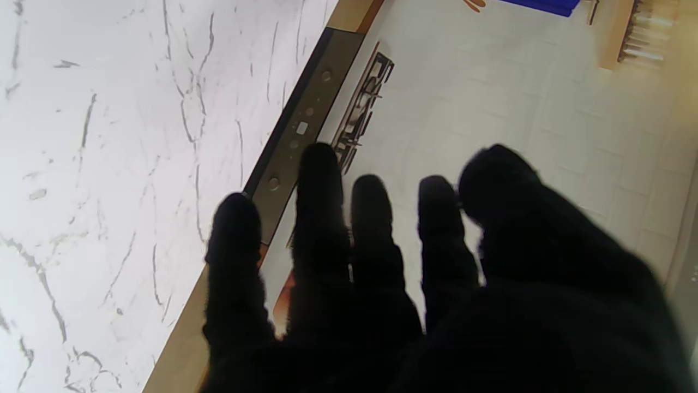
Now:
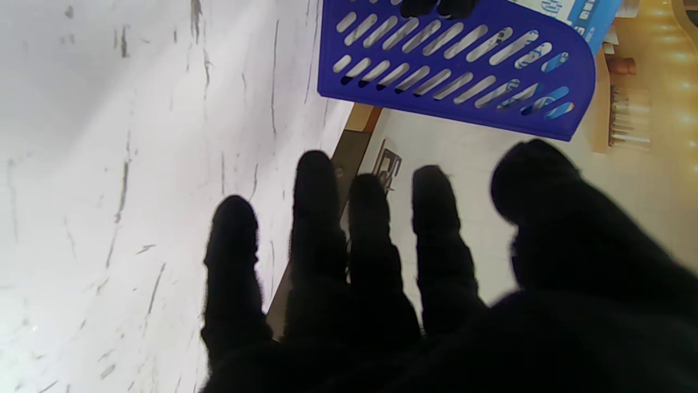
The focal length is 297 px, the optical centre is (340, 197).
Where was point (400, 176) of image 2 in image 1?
[390, 84]
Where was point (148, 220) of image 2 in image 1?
[68, 30]
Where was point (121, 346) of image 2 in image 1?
[50, 173]
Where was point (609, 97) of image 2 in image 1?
[632, 6]
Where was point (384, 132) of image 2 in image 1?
[379, 34]
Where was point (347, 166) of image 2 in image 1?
[335, 70]
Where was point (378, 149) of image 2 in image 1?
[370, 54]
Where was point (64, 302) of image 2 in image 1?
out of view
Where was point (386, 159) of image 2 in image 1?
[377, 64]
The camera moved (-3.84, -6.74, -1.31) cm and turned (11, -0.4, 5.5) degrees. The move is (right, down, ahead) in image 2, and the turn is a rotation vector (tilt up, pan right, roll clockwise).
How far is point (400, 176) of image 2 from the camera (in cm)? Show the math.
In image 1: (390, 84)
Lens distortion: small
With the camera's turn undone = (390, 84) rotated by (-11, 0.4, -5.5) degrees = (382, 141)
Parallax in y = 141 - 176 = -35 px
Pixels from centre = 141 - 197 = -56 px
Depth = (focal length * move down - pixels from centre * move ahead) / parallax = (297 * (-6.74) - (-56) * (-1.31)) / (-35) = (-2001.78 - 73.36) / (-35) = -2075.14 / (-35) = 59.3 cm
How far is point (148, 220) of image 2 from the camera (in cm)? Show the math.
In image 1: (68, 30)
Lens distortion: small
With the camera's turn undone = (68, 30) rotated by (-11, 0.4, -5.5) degrees = (81, 123)
Parallax in y = 123 - 220 = -97 px
Pixels from centre = 123 - 197 = -74 px
Depth = (focal length * move down - pixels from centre * move ahead) / parallax = (297 * (-6.74) - (-74) * (-1.31)) / (-97) = (-2001.78 - 96.94) / (-97) = -2098.72 / (-97) = 21.6 cm
